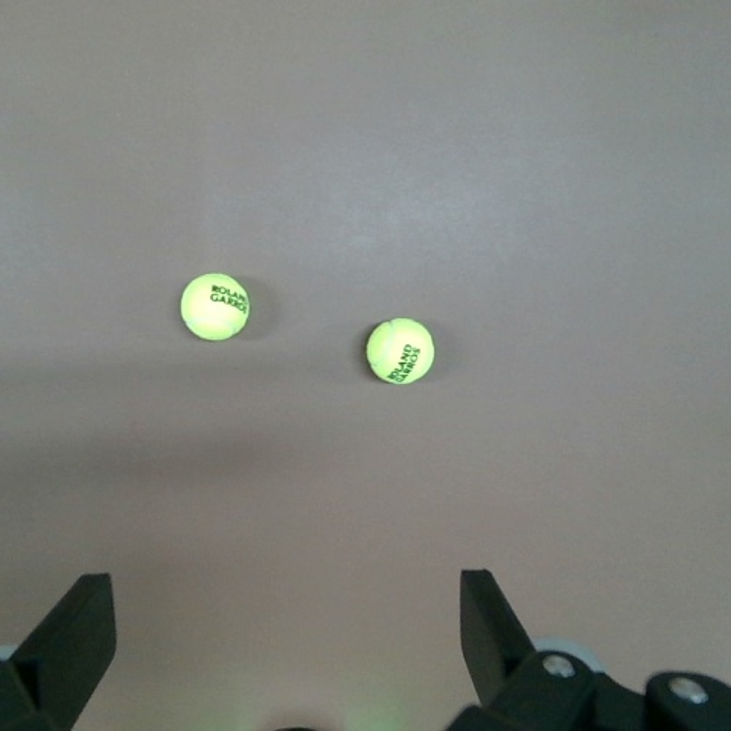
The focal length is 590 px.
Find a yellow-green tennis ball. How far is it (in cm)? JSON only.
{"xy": [212, 300], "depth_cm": 57.5}
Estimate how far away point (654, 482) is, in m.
0.681
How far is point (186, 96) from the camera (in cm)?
60.4
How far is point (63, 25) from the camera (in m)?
0.590
